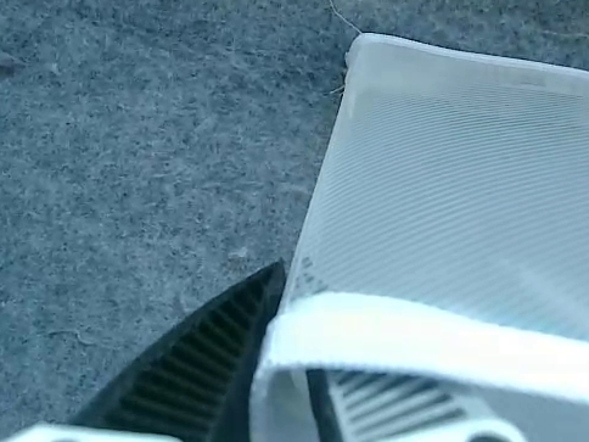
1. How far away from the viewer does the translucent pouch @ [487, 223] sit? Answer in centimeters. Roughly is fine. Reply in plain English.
I'd estimate 25 cm.
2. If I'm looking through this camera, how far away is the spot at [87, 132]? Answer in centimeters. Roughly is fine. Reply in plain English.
The spot at [87, 132] sits about 28 cm away.
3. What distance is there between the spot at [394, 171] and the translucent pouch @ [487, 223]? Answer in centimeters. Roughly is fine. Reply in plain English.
They're about 5 cm apart.
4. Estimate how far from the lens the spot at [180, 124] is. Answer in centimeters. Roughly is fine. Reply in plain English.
It's about 27 cm away.
